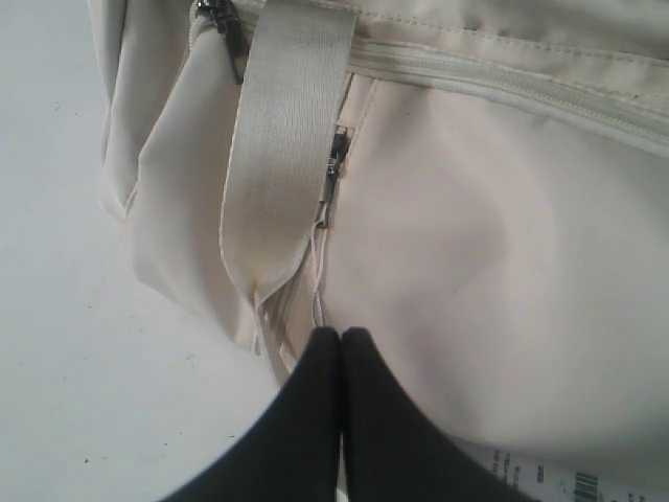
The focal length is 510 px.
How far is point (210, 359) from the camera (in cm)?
25.0
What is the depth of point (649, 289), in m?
0.157
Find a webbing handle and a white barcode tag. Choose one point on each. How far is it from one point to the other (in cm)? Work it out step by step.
Webbing handle: pixel (283, 136), depth ≈ 19.7 cm
White barcode tag: pixel (554, 477), depth ≈ 18.6 cm
Difference across the image ≈ 15.9 cm
Depth difference = 19.7 - 18.6 = 1.1 cm
Total distance = √(difference across the image² + depth difference²) = √(15.9² + 1.1²) = 15.9 cm
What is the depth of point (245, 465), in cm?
6.7
